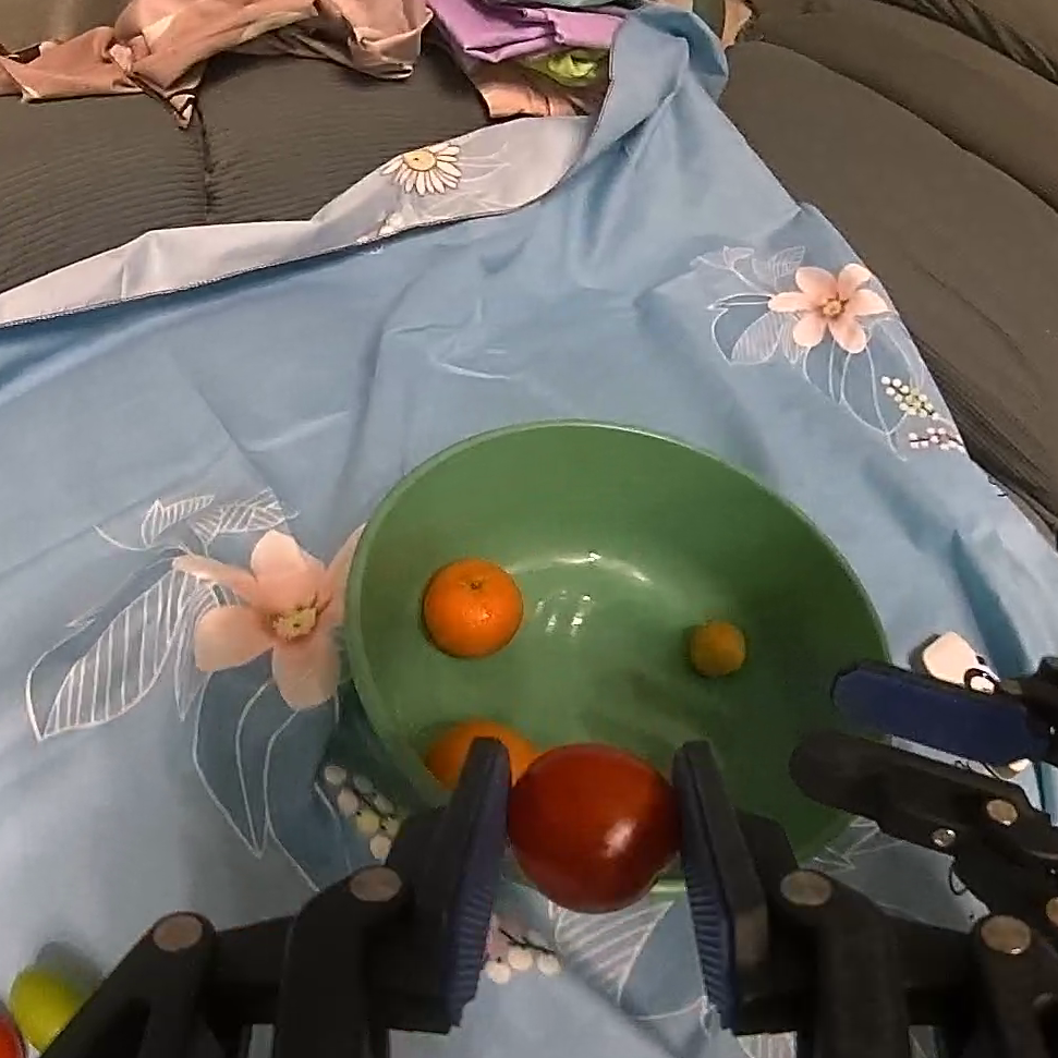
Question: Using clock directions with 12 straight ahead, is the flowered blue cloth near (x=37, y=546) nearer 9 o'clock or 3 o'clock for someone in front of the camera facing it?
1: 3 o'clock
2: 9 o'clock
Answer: 1: 3 o'clock

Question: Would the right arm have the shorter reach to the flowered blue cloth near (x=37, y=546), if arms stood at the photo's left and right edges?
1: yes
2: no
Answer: 2: no

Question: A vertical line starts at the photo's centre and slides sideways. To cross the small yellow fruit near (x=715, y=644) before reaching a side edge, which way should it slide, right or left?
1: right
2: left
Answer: 1: right

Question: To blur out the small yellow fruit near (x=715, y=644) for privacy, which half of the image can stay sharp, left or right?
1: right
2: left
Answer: 2: left

